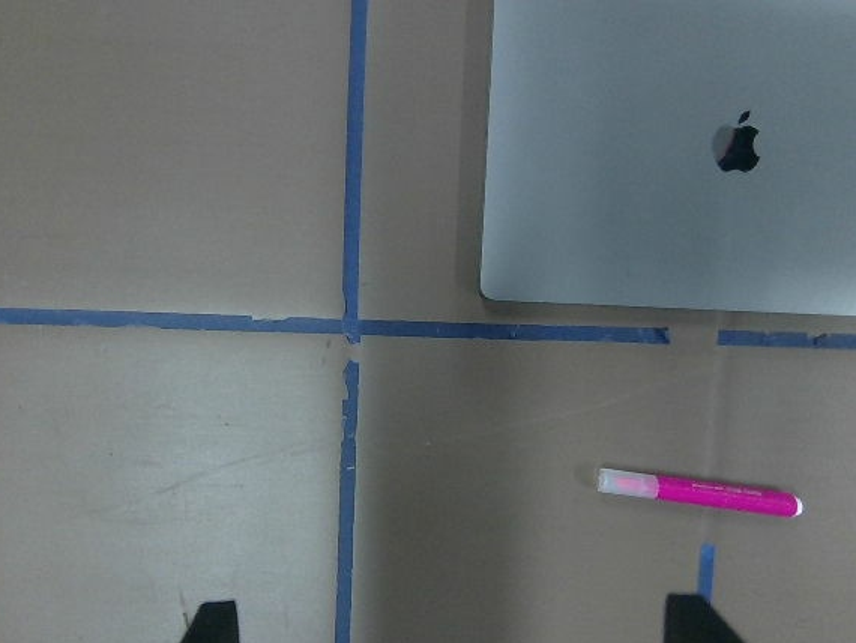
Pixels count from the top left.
What's the sideways correction so the jaws line up with the pen (mm)?
Answer:
184 millimetres to the right, more or less.
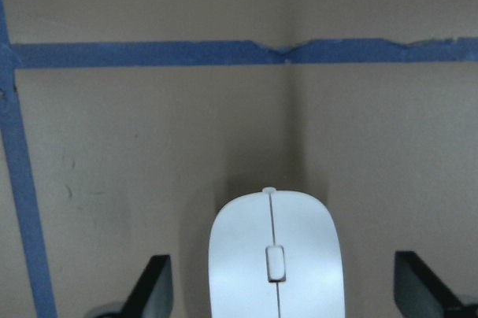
What's the sideways correction so the jaws line up with the mouse near column 275, row 254 (mm)?
Answer:
3 millimetres to the left, more or less.
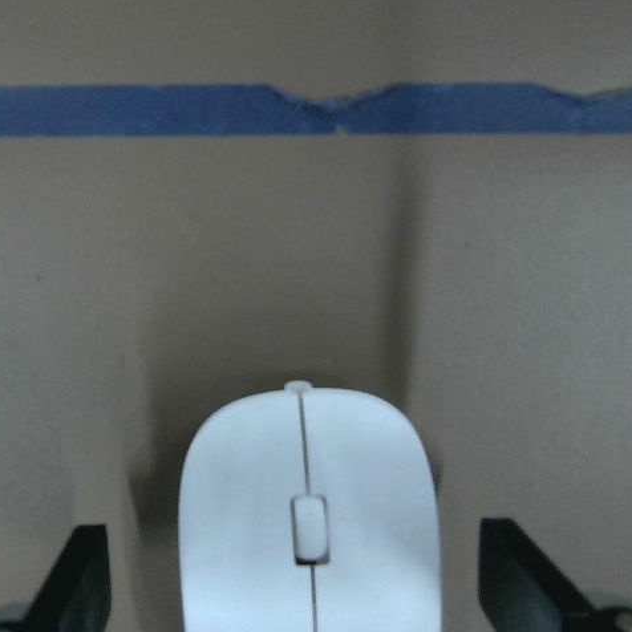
What's the sideways correction so the jaws line up with the white mouse near column 308, row 514 (mm)?
Answer:
2 millimetres to the right, more or less.
